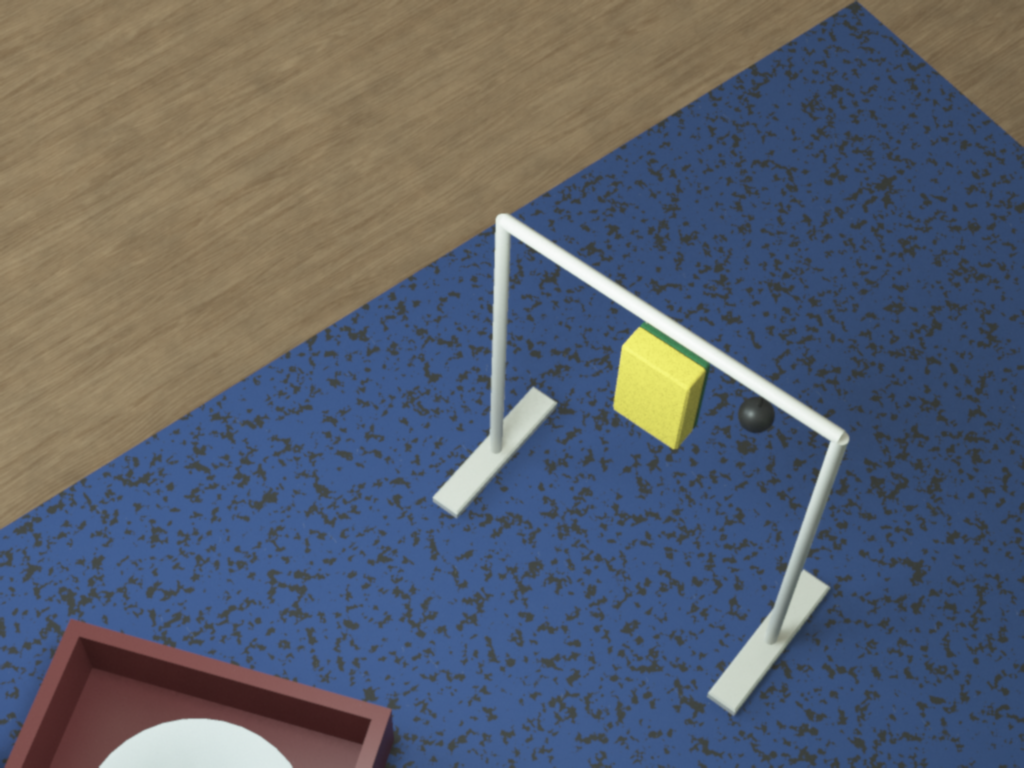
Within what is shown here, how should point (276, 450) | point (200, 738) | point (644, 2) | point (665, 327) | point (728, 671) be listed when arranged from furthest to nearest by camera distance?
point (644, 2) → point (276, 450) → point (728, 671) → point (200, 738) → point (665, 327)

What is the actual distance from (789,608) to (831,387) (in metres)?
0.258

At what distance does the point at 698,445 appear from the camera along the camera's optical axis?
1881 millimetres

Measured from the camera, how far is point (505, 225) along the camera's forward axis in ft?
5.012

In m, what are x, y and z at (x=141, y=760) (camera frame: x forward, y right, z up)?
(1.612, -0.315, -0.320)

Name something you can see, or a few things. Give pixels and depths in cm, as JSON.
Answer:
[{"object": "sponge", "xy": [660, 385], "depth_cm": 149.5}]

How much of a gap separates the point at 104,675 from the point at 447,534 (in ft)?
1.134

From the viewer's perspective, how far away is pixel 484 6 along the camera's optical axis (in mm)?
3047

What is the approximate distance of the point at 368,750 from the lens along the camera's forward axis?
64.22 inches

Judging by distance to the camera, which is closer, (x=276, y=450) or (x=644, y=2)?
(x=276, y=450)

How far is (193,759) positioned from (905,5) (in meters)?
1.947

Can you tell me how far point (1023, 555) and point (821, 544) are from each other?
0.195 metres

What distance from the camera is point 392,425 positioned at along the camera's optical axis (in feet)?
6.181

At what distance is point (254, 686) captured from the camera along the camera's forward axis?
5.446 feet

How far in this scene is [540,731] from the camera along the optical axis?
172.3cm

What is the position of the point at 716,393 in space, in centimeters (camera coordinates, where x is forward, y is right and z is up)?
(191.2, 20.6, -1.0)

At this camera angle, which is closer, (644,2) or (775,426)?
(775,426)

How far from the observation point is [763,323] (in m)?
1.957
